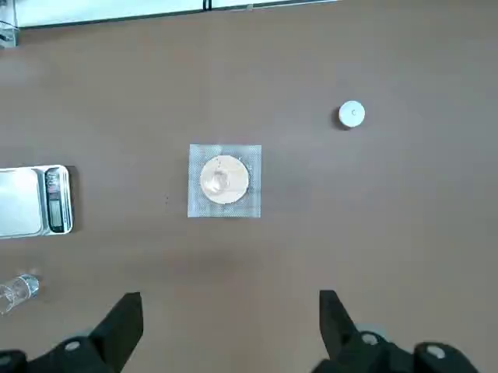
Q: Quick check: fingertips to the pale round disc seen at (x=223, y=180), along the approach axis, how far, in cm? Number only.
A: 36.1
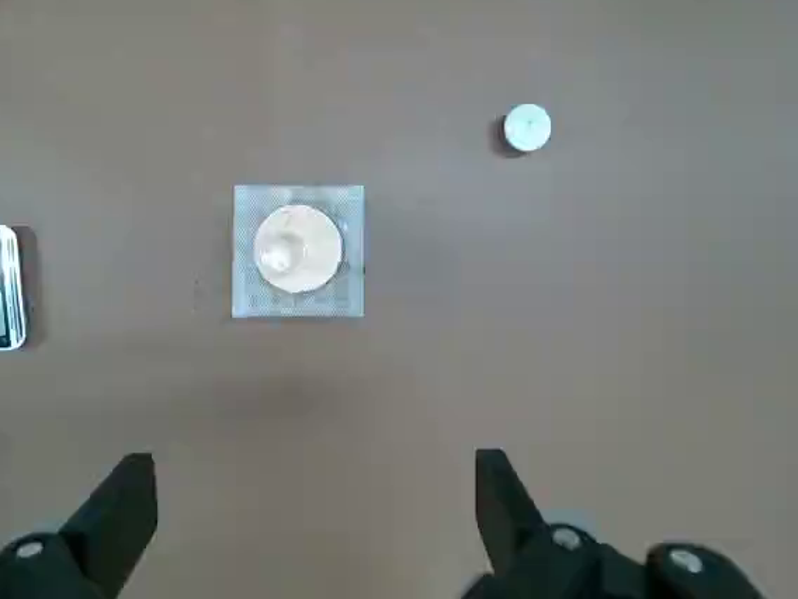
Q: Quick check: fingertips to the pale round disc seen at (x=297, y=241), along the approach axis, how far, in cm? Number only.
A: 36.3
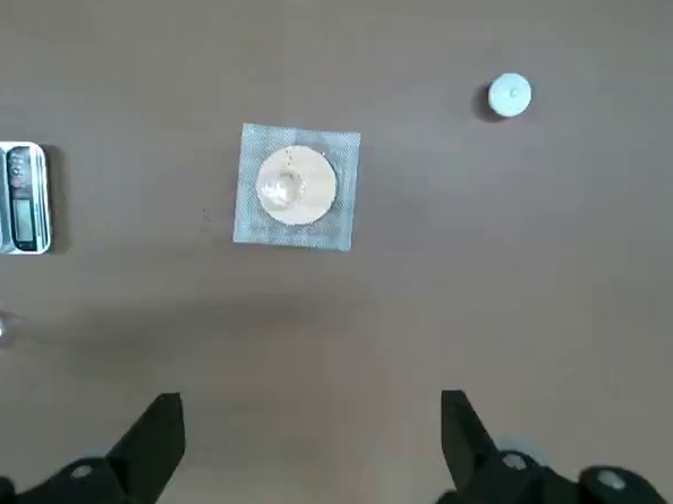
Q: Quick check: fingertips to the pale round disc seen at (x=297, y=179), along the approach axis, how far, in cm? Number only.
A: 31.5
